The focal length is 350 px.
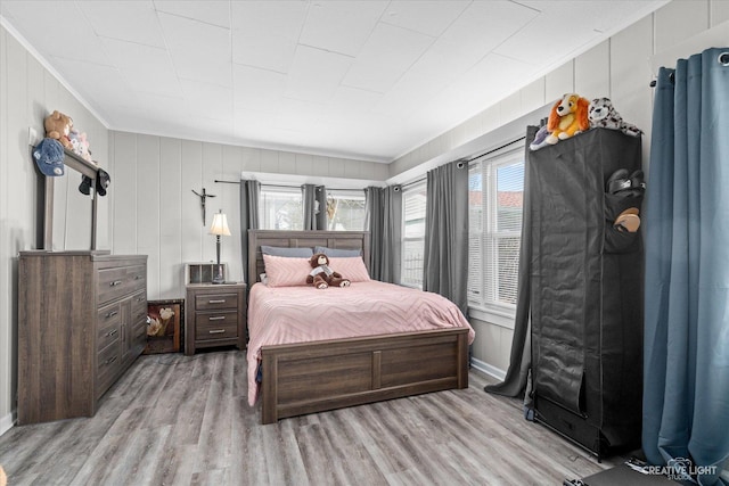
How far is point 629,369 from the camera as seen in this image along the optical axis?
1.94 metres

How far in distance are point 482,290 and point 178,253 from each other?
352 centimetres

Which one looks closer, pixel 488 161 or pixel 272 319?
pixel 272 319

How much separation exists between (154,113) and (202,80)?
1085mm

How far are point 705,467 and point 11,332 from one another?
386 centimetres

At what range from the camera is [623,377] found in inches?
75.6

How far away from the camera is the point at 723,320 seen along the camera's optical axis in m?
1.55

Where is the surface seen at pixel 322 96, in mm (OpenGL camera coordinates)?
(-375, 1324, -3152)

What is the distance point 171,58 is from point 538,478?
347 cm

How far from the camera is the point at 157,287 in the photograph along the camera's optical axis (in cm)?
416

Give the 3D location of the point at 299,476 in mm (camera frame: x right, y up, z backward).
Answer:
(-328, -1171, -1754)

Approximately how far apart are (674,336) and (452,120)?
2700mm

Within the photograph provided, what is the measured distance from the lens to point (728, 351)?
1558mm

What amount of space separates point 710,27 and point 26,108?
4.08 m

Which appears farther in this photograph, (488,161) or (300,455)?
(488,161)

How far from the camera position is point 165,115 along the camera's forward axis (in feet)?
11.9

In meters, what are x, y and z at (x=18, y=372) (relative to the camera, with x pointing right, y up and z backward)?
(-2.20, -0.83, -2.22)

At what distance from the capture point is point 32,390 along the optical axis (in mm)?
2246

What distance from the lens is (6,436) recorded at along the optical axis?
2.08 meters

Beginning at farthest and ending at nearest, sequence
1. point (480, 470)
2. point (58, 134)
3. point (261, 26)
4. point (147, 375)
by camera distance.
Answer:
1. point (147, 375)
2. point (58, 134)
3. point (261, 26)
4. point (480, 470)

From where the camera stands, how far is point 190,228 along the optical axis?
169 inches

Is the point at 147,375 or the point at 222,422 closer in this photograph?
the point at 222,422

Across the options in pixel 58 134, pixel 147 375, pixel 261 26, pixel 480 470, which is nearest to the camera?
pixel 480 470
